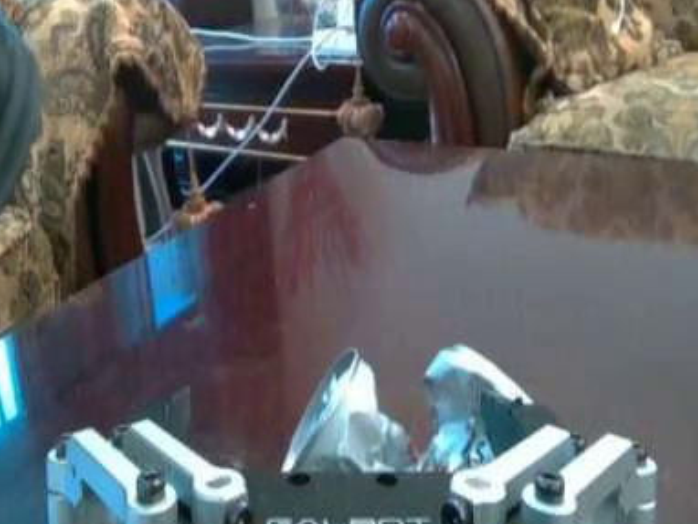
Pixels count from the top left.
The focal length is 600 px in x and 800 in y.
The spot at pixel (574, 234) sits 45 centimeters from the camera.
The z-distance from the camera to the glossy tabletop at (587, 294) is 37 centimeters.
The camera is separated from the spot at pixel (585, 318) by 35 centimeters.
Relative to the camera, the spot at pixel (364, 64) sits at a depth of 116 centimeters.
